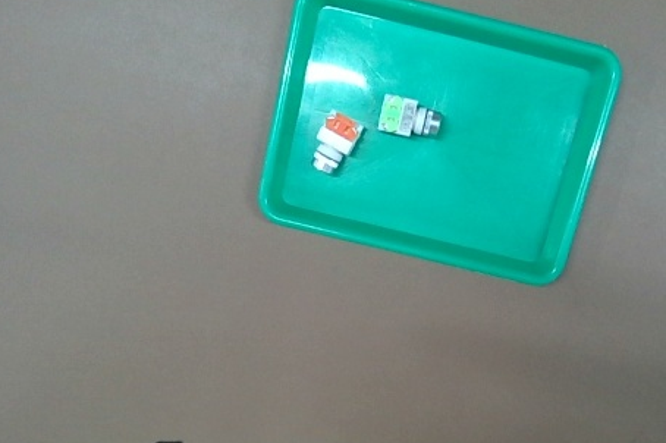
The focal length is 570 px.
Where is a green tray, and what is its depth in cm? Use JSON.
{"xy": [483, 197], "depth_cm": 62.4}
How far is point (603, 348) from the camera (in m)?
0.656
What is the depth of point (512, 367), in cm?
66.3
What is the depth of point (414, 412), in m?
0.677
